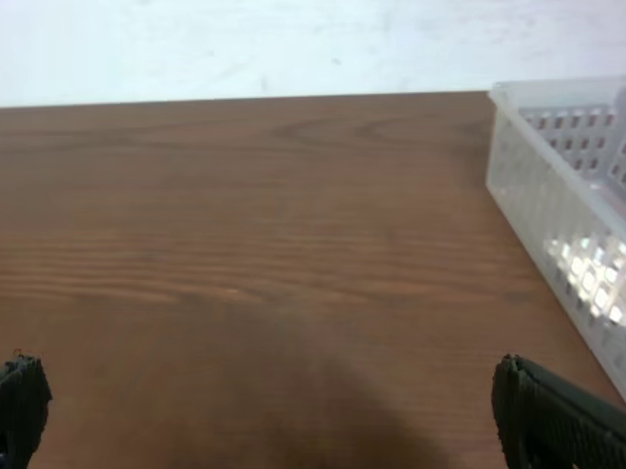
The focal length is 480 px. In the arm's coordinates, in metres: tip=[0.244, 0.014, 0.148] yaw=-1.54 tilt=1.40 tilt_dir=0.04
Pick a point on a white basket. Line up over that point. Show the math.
White basket: pixel (607, 179)
Spot straight below the gripper: below the picture
Offset right in the picture: about 0.289 m
Offset up in the picture: about 0.292 m
Picture right, in the arm's axes = (cos(yaw), sin(yaw)) = (cos(-1.54), sin(-1.54)) = (0.031, -1.000)
Picture up, in the arm's axes = (-sin(yaw), cos(yaw)) = (1.000, 0.031)
Move = offset right * picture right + offset up * picture up = 0.289 * (0.031, -1.000) + 0.292 * (1.000, 0.031) = (0.301, -0.280) m
Target = tip + move = (0.244, 0.014) + (0.301, -0.280) = (0.545, -0.266) m
Length of the move = sqrt(0.301^2 + (-0.280)^2) = 0.411 m
Already lined up (within 0.02 m)? 0.411 >= 0.02, so no
